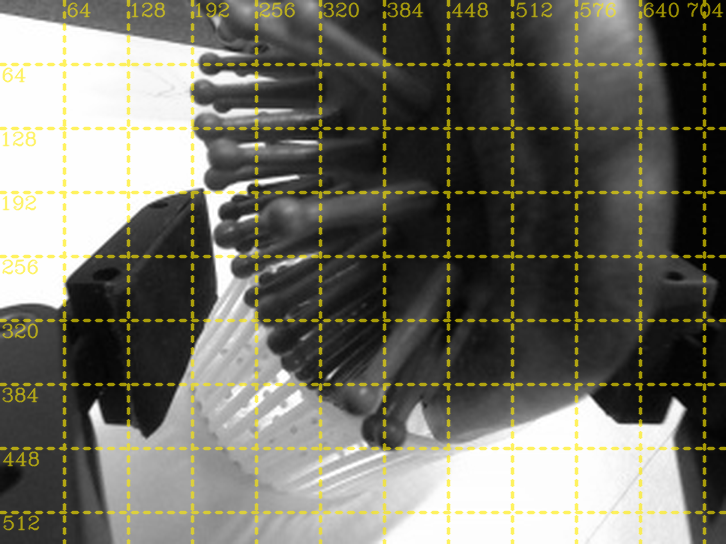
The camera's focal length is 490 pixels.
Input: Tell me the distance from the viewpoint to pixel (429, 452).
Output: Approx. 135 mm.
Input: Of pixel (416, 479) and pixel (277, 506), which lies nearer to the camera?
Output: Pixel (277, 506).
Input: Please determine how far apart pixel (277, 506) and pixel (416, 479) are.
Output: Approx. 73 mm.
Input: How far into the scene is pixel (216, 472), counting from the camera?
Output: Approx. 183 mm.
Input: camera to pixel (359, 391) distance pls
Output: Approx. 37 mm.
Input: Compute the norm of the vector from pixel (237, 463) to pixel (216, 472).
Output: Approx. 9 mm.
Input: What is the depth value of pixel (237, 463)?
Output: Approx. 189 mm.
